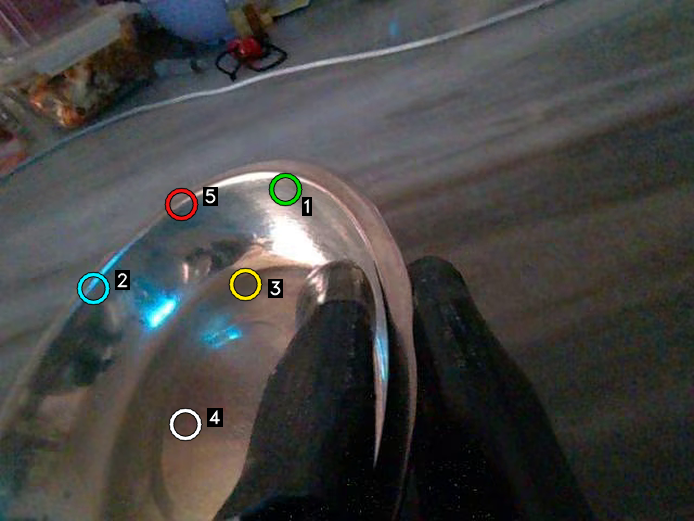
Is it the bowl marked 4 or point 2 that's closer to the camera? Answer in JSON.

{"result": "bowl marked 4"}

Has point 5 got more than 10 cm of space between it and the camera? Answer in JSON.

{"result": true}

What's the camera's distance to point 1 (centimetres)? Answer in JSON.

{"result_cm": 14.0}

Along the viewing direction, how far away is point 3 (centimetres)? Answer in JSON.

{"result_cm": 16.2}

